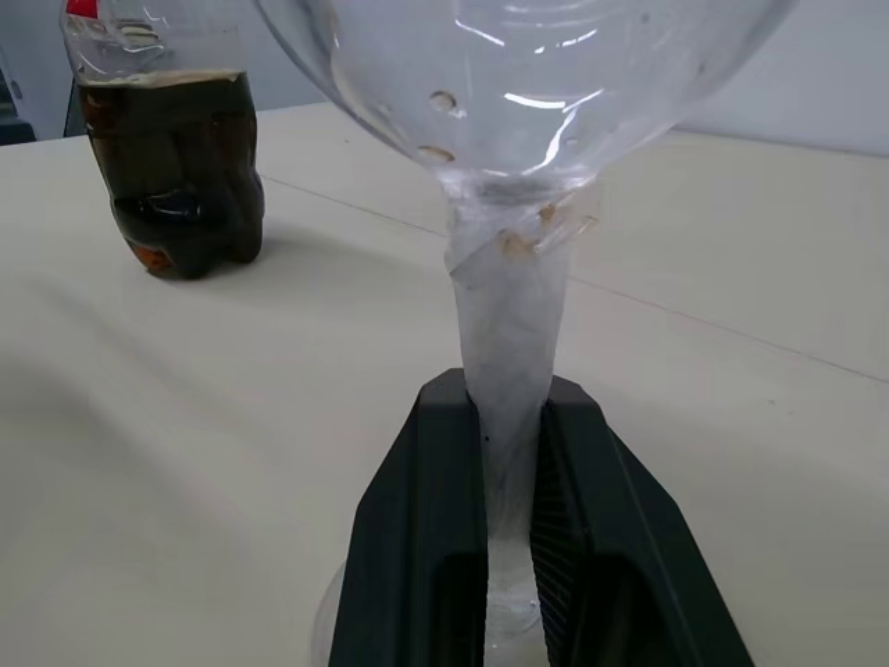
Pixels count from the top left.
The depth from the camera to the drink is 220 mm.
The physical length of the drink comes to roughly 89 mm.
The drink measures 61 mm across.
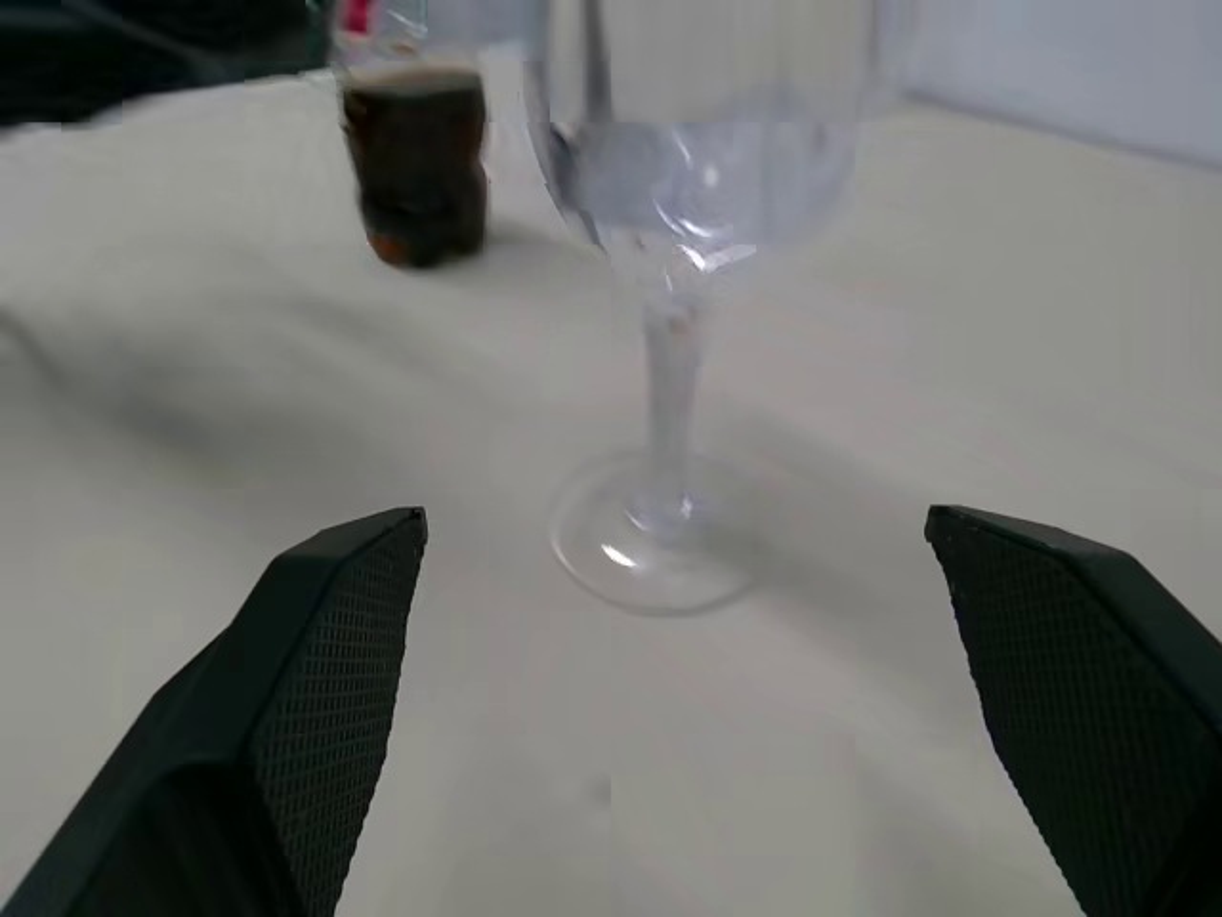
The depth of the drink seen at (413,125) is 322 mm.
